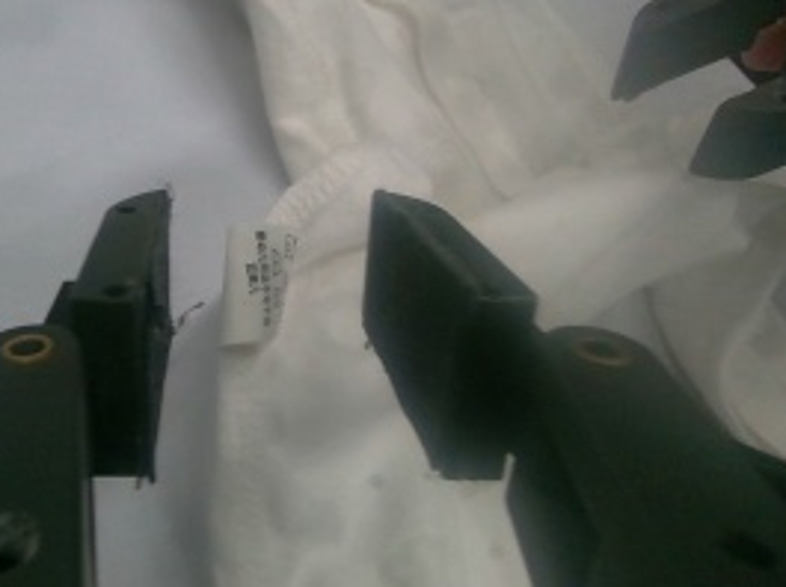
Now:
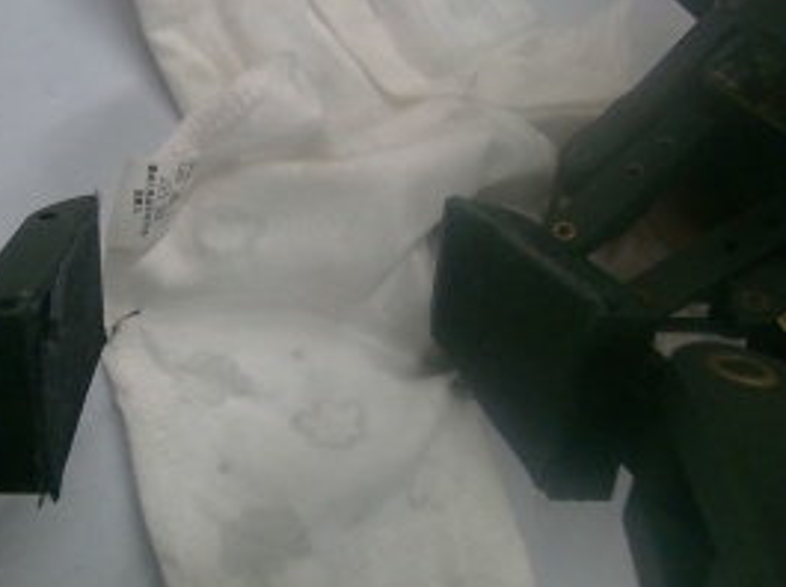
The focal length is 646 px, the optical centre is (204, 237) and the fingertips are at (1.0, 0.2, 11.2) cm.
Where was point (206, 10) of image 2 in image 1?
[334, 95]
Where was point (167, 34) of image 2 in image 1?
[295, 122]
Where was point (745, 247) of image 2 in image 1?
out of view
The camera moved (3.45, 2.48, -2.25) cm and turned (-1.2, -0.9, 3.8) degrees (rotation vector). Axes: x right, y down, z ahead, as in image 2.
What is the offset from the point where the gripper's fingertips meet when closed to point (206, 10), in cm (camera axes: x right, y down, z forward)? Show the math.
Same point in image 1: (334, 95)
Lens distortion: small
Corrected for the turn = (334, 95) rotated by (1.2, 0.9, -3.8) degrees = (335, 72)
Disparity in x = 335 - 206 = 129 px
Pixels from centre = 335 - 204 = 131 px
Depth = (focal length * move right - pixels from centre * move ahead) / disparity = (646 * 3.45 - 131 * (-2.25)) / 129 = (2228.7 - (-294.75)) / 129 = 2523.45 / 129 = 19.6 cm
Right of the camera = (x - centre x) * depth / focal length = (206 - 204) * 19.6 / 646 = 0.1 cm
Down from the camera = (y - centre y) * depth / focal length = (10 - 237) * 19.6 / 646 = -6.9 cm
From the fingertips = (right, down, depth) - fingertips = (0.1, -6.9, 19.6) - (1.0, 0.2, 11.2) = (-0.9, -7.1, 8.4) cm
Between the fingers? no
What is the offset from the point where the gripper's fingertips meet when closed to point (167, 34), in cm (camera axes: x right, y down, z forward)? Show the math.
Same point in image 1: (295, 122)
Lens distortion: small
Corrected for the turn = (295, 122) rotated by (1.2, 0.9, -3.8) degrees = (297, 102)
Disparity in x = 297 - 167 = 130 px
Pixels from centre = 297 - 204 = 93 px
Depth = (focal length * move right - pixels from centre * move ahead) / disparity = (646 * 3.45 - 93 * (-2.25)) / 130 = (2228.7 - (-209.25)) / 130 = 2437.95 / 130 = 18.8 cm
Right of the camera = (x - centre x) * depth / focal length = (167 - 204) * 18.8 / 646 = -1.1 cm
Down from the camera = (y - centre y) * depth / focal length = (34 - 237) * 18.8 / 646 = -5.9 cm
From the fingertips = (right, down, depth) - fingertips = (-1.1, -5.9, 18.8) - (1.0, 0.2, 11.2) = (-2.1, -6.1, 7.6) cm
Between the fingers? no
